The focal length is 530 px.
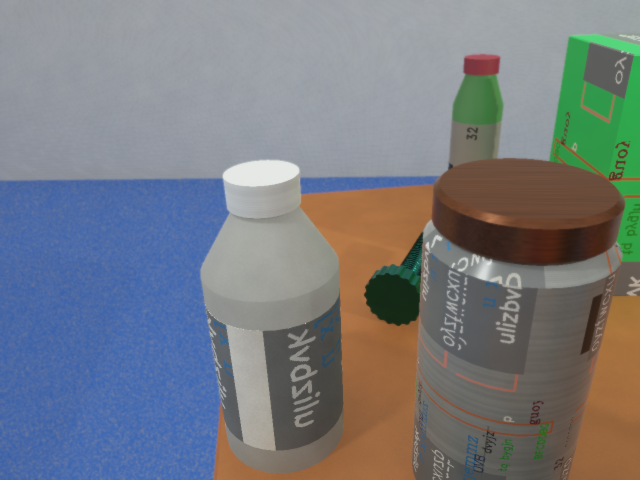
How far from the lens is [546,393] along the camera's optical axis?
0.576ft

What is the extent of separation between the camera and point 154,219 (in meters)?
2.515

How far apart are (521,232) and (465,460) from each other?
0.094m

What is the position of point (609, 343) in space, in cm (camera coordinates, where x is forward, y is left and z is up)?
(31.8, -17.2, -6.2)

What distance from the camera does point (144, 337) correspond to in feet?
5.560

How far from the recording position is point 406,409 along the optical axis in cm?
27.8

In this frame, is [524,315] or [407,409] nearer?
[524,315]

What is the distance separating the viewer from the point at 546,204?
162mm

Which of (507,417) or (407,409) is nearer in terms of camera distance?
(507,417)

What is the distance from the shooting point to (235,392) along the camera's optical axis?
0.755ft

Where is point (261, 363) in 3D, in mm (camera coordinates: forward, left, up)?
(217, 24, -50)

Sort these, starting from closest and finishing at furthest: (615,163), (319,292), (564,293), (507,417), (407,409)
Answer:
(564,293) < (507,417) < (319,292) < (407,409) < (615,163)

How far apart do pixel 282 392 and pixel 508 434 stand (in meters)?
0.090

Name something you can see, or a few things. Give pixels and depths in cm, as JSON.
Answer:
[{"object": "jar", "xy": [511, 317], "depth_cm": 16.4}]

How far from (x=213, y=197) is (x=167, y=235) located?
445mm

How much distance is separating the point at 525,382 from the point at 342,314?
190 millimetres

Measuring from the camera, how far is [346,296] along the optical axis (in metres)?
0.375

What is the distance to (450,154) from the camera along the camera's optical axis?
0.498 meters
